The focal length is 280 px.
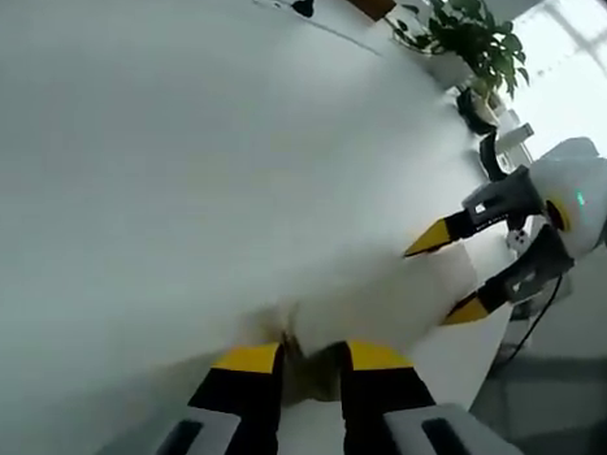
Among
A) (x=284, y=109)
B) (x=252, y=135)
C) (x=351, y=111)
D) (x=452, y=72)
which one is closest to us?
(x=252, y=135)

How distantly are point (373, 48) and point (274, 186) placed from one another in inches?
18.53

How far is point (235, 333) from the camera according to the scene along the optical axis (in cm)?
13.4

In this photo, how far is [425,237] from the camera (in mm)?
219

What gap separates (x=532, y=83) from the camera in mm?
1587

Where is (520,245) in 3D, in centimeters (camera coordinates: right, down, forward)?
(51.6, 4.8, 50.6)

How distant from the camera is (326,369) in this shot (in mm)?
113

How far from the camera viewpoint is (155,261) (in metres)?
0.123

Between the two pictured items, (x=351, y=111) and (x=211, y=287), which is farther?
(x=351, y=111)

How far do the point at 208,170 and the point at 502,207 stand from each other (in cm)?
22.0

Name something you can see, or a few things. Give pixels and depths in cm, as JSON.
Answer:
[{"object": "potted plant", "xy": [469, 33], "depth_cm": 57.1}, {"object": "case", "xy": [372, 299], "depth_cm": 15.4}]

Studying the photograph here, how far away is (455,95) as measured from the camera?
800mm

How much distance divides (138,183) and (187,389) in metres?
0.109

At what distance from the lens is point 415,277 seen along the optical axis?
0.670 ft

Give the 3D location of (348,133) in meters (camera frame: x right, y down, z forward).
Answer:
(0.046, -0.096, 0.268)

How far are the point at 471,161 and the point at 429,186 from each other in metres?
0.333

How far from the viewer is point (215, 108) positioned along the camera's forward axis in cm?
18.0
